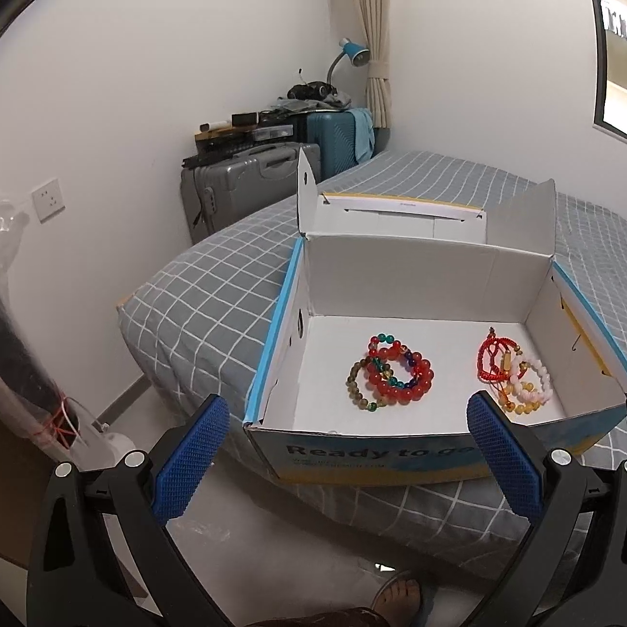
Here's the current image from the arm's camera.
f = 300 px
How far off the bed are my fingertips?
~161 mm.
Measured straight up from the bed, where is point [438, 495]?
~0 mm.
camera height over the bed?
~277 mm.
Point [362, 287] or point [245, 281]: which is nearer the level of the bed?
Point [245, 281].
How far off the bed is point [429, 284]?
~63 mm.
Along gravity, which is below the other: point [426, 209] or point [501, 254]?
Point [426, 209].
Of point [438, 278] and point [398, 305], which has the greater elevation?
Point [438, 278].
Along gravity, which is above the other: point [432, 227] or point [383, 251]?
Point [383, 251].
